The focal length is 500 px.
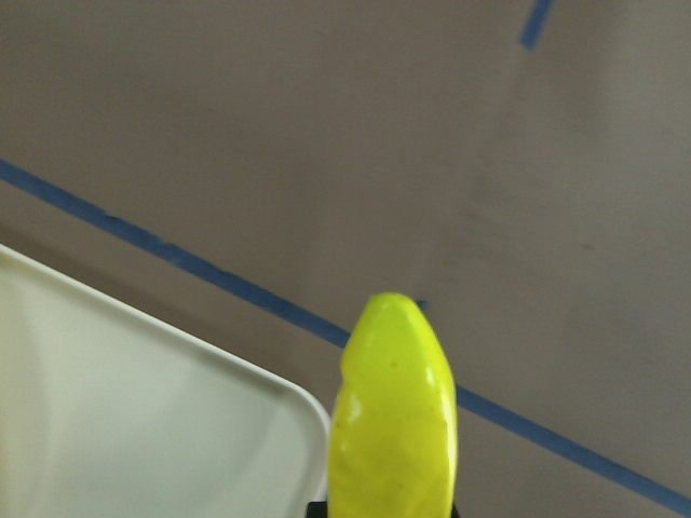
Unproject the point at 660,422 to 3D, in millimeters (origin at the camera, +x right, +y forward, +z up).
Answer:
(190, 302, -97)

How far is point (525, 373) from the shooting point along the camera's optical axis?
11.61 inches

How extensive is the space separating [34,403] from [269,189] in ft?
0.546

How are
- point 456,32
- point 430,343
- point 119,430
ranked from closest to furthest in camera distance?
point 430,343 → point 119,430 → point 456,32

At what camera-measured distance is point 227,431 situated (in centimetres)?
26.8

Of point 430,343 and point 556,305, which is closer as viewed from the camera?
point 430,343

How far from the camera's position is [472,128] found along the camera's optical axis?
30.6 centimetres

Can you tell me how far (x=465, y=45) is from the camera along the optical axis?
31.1 centimetres

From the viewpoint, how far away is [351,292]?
11.29 inches

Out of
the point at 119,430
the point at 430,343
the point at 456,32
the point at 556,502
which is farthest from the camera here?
the point at 456,32

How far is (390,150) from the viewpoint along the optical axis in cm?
29.8

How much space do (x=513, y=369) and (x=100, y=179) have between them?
0.844ft

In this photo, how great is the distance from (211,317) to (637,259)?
259 millimetres

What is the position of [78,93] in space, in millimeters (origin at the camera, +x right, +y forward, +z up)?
(-149, 279, 94)

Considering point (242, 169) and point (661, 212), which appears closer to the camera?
point (242, 169)

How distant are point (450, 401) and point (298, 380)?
0.523 ft

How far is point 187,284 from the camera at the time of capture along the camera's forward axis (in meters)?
0.276

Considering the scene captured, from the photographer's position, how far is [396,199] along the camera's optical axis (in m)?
0.296

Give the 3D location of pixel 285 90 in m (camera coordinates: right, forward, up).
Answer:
(-0.035, 0.294, 0.101)

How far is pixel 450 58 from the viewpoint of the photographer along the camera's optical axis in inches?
12.15

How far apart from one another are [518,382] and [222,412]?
0.169m

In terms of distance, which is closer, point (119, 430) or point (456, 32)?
point (119, 430)
